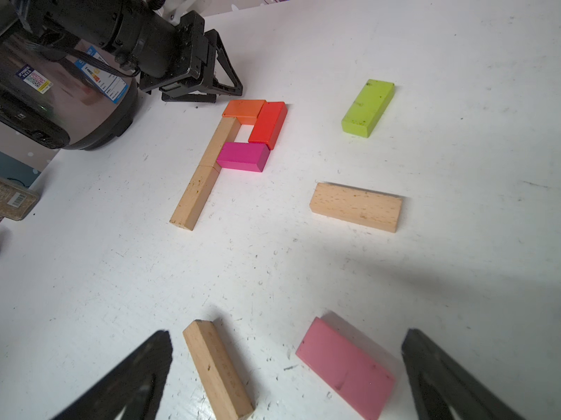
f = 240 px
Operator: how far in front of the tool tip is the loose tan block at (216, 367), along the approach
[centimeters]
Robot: The axial distance from the jaws to the loose tan block at (216, 367) is 4 centimeters.
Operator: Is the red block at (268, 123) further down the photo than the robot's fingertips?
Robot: No.
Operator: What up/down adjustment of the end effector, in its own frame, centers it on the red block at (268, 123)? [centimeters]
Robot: The gripper's vertical error to the red block at (268, 123), expressed in its own frame, is 4 centimeters up.
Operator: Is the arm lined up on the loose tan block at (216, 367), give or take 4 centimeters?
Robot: No.
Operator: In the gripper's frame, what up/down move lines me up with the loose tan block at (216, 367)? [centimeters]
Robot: The gripper's vertical error to the loose tan block at (216, 367), expressed in its own frame, is 9 centimeters down.
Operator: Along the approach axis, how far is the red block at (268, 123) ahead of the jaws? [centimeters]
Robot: Only counting the approach direction, the red block at (268, 123) is forward of the fingertip plane by 24 centimeters.
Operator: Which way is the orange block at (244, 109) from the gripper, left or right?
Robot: In this image, the orange block at (244, 109) sits on the gripper's left.
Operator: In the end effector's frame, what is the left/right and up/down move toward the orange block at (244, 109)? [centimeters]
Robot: The alignment correction needed for the orange block at (244, 109) in the tool frame is 6 centimeters to the left and 6 centimeters up.
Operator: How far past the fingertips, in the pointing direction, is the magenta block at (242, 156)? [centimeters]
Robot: Along the tool axis, the magenta block at (242, 156) sits beyond the tool tip by 21 centimeters.
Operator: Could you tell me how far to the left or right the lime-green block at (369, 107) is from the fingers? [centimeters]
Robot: Lining my fingers up with the lime-green block at (369, 107) takes a sideways move of 8 centimeters to the right.
